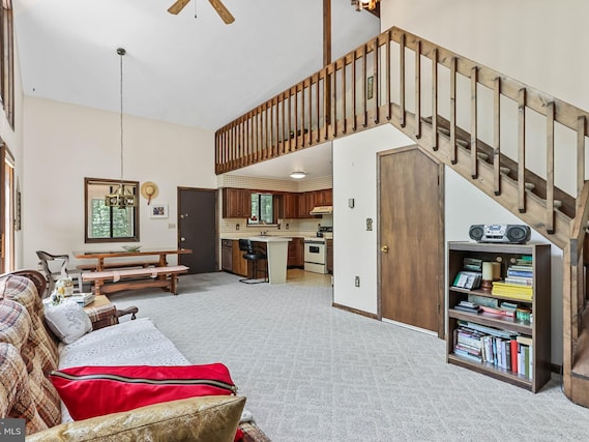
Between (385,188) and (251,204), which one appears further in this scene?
(251,204)

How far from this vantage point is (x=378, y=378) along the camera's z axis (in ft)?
8.70

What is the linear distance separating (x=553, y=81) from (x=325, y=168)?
427 cm

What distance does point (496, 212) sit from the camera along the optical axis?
10.4 ft

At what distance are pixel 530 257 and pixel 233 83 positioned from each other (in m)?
5.68

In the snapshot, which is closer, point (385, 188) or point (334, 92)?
point (385, 188)

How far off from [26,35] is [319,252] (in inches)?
263

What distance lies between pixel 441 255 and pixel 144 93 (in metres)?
6.08

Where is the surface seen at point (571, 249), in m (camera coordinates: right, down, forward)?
(1.87, 0.20, 2.29)

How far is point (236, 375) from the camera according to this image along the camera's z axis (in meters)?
2.68

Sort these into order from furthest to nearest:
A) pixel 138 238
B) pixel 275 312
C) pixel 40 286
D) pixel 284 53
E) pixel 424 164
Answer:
1. pixel 138 238
2. pixel 284 53
3. pixel 275 312
4. pixel 424 164
5. pixel 40 286

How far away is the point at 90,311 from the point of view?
2639mm

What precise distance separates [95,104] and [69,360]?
6.24 meters

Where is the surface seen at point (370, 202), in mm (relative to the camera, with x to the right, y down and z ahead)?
(996, -247, 4424)

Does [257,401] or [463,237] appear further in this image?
[463,237]

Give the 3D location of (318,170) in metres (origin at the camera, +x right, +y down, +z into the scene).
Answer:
(0.52, -1.13, 7.42)

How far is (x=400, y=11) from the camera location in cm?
506

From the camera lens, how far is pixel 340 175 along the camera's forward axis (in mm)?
4890

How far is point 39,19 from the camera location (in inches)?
176

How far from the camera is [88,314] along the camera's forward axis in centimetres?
259

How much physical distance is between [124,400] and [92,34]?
18.8ft

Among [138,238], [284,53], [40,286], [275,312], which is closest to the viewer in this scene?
[40,286]

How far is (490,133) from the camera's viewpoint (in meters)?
3.82
